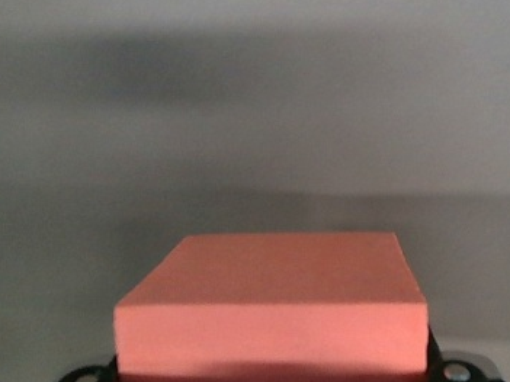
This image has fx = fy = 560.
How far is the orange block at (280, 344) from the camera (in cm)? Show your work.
Physical span: about 6.0 cm
Edges: (116, 344), (426, 344)
Span in the image = 426 - 116 = 310 px
Distance from the camera = focal length * physical span / span in the image = 560 * 6.0 / 310 = 10.8 cm
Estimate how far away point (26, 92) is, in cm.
24.1
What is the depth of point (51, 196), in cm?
25.1
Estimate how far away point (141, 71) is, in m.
0.229
